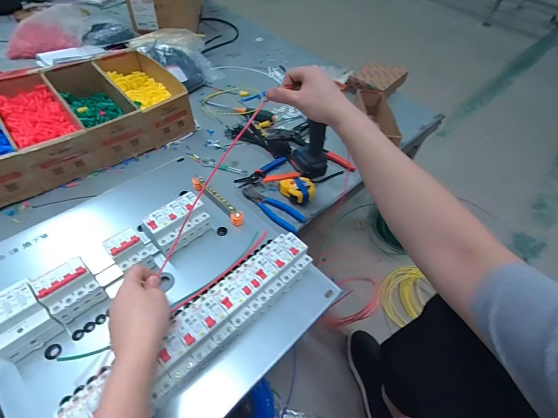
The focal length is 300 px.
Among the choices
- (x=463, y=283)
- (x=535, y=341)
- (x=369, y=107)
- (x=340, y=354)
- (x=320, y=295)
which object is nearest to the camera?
(x=535, y=341)

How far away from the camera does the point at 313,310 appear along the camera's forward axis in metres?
0.545

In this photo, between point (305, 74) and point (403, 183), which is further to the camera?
point (305, 74)

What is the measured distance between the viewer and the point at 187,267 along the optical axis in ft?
1.972

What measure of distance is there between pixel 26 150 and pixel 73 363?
43.1 cm

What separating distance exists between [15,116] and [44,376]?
0.616 m

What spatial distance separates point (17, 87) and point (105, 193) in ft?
1.323

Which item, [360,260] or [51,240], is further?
[360,260]

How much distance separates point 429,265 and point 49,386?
0.558 metres

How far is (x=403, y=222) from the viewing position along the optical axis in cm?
41.7

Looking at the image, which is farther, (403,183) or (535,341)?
(403,183)

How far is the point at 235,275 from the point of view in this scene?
50.7 centimetres

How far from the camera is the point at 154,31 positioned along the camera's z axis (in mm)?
1236

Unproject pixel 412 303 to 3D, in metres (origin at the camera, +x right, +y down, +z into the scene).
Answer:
(0.480, 0.338, 1.076)

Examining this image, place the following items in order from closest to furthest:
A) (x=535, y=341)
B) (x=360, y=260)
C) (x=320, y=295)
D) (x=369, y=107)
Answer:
(x=535, y=341) < (x=320, y=295) < (x=369, y=107) < (x=360, y=260)

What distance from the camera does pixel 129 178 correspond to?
0.723m

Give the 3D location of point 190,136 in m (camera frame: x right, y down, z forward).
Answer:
(-0.253, -0.208, 0.856)

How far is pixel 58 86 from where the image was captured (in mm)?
814

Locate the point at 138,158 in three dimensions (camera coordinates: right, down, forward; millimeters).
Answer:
(-362, -129, 772)

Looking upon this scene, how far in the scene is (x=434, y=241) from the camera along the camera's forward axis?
384mm

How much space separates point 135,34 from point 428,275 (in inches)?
56.34

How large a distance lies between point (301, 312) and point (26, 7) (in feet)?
5.909

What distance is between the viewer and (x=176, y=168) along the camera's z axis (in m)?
0.755
